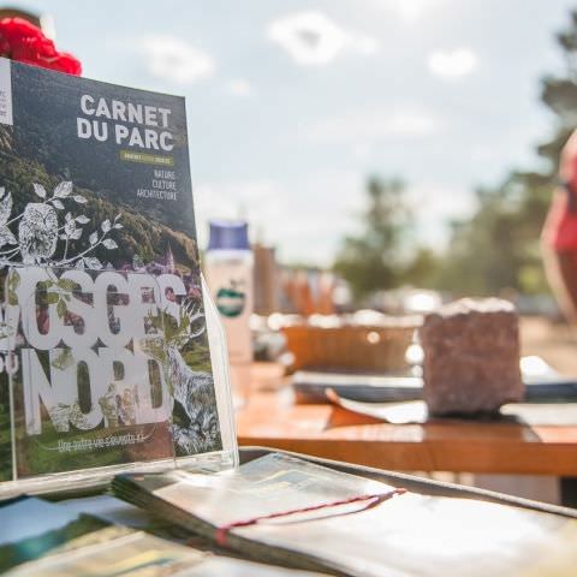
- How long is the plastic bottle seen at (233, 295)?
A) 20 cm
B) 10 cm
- A)
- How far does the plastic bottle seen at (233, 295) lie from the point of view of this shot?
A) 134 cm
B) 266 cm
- A)
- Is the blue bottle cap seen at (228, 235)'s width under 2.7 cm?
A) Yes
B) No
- B)
